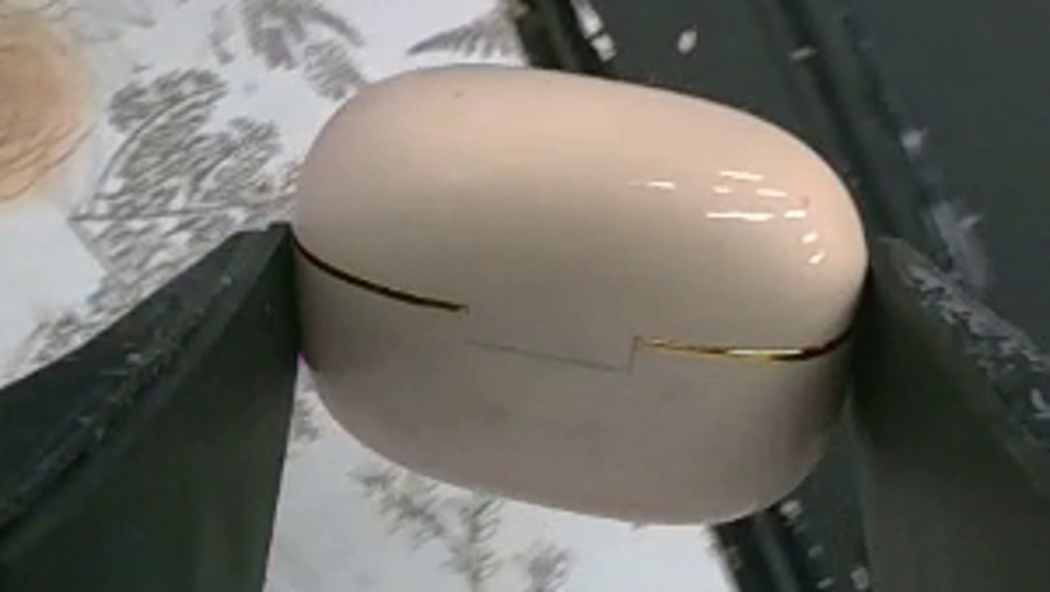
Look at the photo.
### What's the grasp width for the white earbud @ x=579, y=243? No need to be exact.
about 5 cm

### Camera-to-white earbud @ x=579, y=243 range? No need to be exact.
about 13 cm

